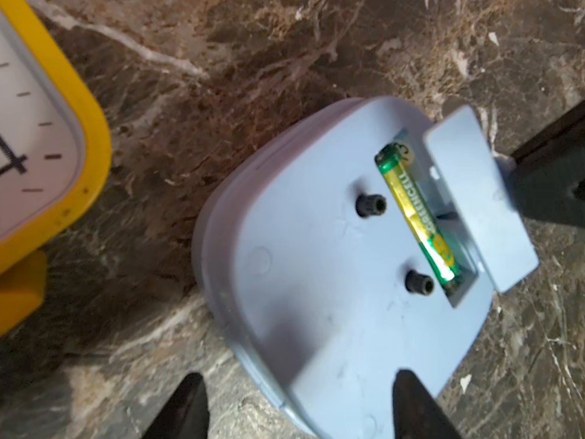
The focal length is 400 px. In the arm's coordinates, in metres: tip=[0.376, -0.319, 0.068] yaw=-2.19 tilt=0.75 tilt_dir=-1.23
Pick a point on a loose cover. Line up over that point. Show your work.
Loose cover: pixel (478, 195)
Where the gripper would land: (278, 377)
Gap right in the picture ≈ 0.057 m
Gap up in the picture ≈ 0.044 m
Picture right, in the arm's axes = (cos(yaw), sin(yaw)) = (cos(-2.19), sin(-2.19)) = (-0.580, -0.814)
Picture up, in the arm's axes = (-sin(yaw), cos(yaw)) = (0.814, -0.580)
Move = gap right × picture right + gap up × picture up = 0.057 × (-0.580, -0.814) + 0.044 × (0.814, -0.580) = (0.003, -0.072) m
New position = tip + move = (0.376, -0.319) + (0.003, -0.072) = (0.379, -0.391) m
Length of the move = √(0.003² + (-0.072)²) = 0.072 m
Lined up before moving (within 0.02 m)? 0.072 ≥ 0.02, so no
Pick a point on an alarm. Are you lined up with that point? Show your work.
Alarm: pixel (329, 313)
Where the gripper would land: (278, 377)
Gap right in the picture ≈ 0.016 m
Gap up in the picture ≈ 0.014 m
Picture right, in the arm's axes = (cos(yaw), sin(yaw)) = (cos(-2.19), sin(-2.19)) = (-0.580, -0.814)
Picture up, in the arm's axes = (-sin(yaw), cos(yaw)) = (0.814, -0.580)
Move = gap right × picture right + gap up × picture up = 0.016 × (-0.580, -0.814) + 0.014 × (0.814, -0.580) = (0.002, -0.021) m
New position = tip + move = (0.376, -0.319) + (0.002, -0.021) = (0.378, -0.340) m
Length of the move = √(0.002² + (-0.021)²) = 0.021 m
Lined up (within 0.02 m)? 0.021 ≥ 0.02, so no
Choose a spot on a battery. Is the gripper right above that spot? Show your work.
Battery: pixel (416, 208)
Where the gripper would land: (278, 377)
Gap right in the picture ≈ 0.048 m
Gap up in the picture ≈ 0.041 m
Picture right, in the arm's axes = (cos(yaw), sin(yaw)) = (cos(-2.19), sin(-2.19)) = (-0.580, -0.814)
Picture up, in the arm's axes = (-sin(yaw), cos(yaw)) = (0.814, -0.580)
Move = gap right × picture right + gap up × picture up = 0.048 × (-0.580, -0.814) + 0.041 × (0.814, -0.580) = (0.006, -0.063) m
New position = tip + move = (0.376, -0.319) + (0.006, -0.063) = (0.382, -0.382) m
Length of the move = √(0.006² + (-0.063)²) = 0.063 m
Lined up (within 0.02 m)? 0.063 ≥ 0.02, so no
